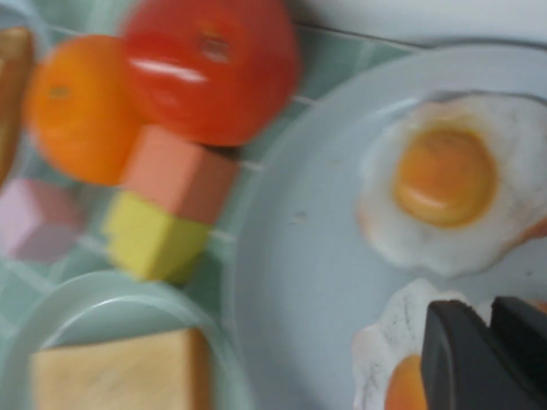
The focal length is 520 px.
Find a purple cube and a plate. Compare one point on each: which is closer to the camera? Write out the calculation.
Purple cube: at (36, 224), depth ~ 29.8 cm
Plate: at (313, 283), depth ~ 24.3 cm
Comparison: 24.3 < 29.8
Answer: plate
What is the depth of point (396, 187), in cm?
21.9
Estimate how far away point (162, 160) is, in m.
0.25
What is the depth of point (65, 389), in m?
0.28
